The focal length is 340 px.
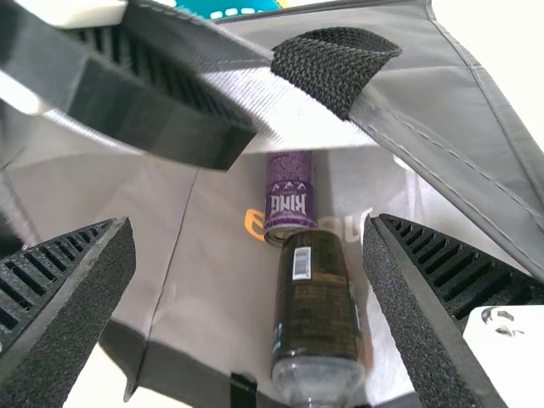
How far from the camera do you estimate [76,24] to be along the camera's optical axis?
9.4cm

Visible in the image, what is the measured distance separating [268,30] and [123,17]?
246 millimetres

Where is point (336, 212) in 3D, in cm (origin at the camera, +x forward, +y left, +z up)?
(37.2, -7.1, -1.0)

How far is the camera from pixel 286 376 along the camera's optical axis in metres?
0.245

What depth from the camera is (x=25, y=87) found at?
0.325ft

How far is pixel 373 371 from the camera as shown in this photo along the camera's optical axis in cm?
27.5

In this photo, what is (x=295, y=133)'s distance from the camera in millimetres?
134

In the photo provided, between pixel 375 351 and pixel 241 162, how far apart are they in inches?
9.65

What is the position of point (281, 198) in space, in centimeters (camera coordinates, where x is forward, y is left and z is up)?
(33.2, -0.9, 0.5)

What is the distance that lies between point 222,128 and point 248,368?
0.212 m

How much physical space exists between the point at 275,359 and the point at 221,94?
0.671ft

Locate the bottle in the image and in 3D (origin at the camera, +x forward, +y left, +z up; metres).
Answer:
(317, 297), at (0.262, -0.035, -0.074)

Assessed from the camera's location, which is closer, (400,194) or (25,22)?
(25,22)

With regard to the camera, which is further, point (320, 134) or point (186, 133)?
point (320, 134)

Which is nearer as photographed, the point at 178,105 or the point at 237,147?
the point at 178,105

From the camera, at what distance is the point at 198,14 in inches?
25.39

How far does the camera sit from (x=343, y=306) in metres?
0.254

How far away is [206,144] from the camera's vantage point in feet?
0.390

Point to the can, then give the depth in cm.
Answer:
(291, 195), 32.9 cm
